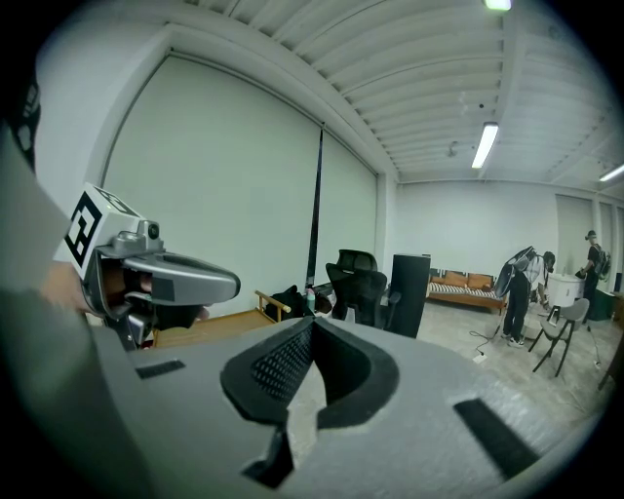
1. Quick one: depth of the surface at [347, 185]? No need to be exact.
around 203 centimeters
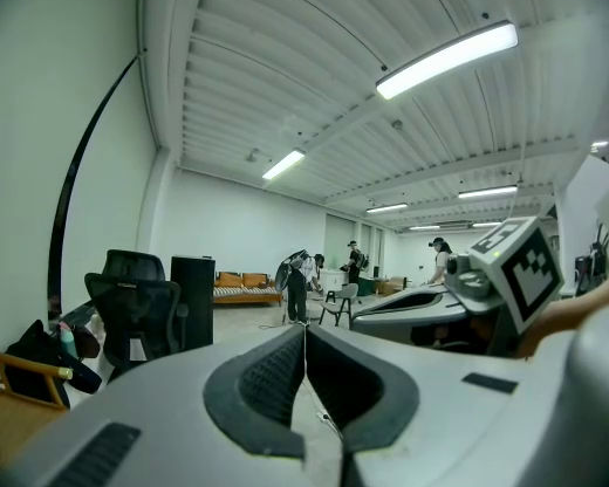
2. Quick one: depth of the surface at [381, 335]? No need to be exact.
around 14 centimeters
